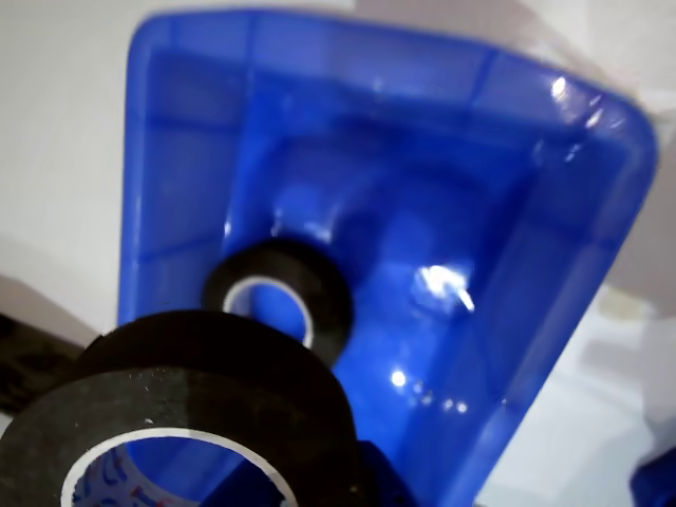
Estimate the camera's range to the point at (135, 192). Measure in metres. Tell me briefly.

The depth of the point at (135, 192) is 0.127 metres.

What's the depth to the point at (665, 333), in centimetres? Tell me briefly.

In this image, the depth of the point at (665, 333) is roughly 15.1 centimetres.

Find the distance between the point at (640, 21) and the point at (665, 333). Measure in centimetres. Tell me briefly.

The distance separating the point at (640, 21) and the point at (665, 333) is roughly 12.1 centimetres.

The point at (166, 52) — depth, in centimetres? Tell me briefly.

From where the picture was taken, the point at (166, 52) is about 11.4 centimetres away.

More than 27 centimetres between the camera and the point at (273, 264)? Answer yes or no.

no

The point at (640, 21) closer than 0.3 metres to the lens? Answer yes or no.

yes

